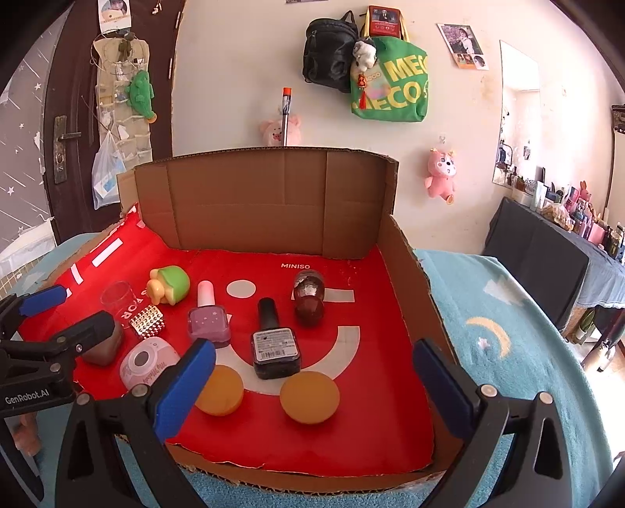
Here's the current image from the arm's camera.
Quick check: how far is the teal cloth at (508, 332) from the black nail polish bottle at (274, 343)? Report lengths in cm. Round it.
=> My estimate is 25 centimetres.
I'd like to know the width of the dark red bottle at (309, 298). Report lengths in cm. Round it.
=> Maybe 3 centimetres.
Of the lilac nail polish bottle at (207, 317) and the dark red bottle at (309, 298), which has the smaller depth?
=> The lilac nail polish bottle, it seems.
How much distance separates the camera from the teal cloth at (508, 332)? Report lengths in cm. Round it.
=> 20 centimetres, roughly.
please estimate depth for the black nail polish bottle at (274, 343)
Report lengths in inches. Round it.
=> It's 6 inches away.
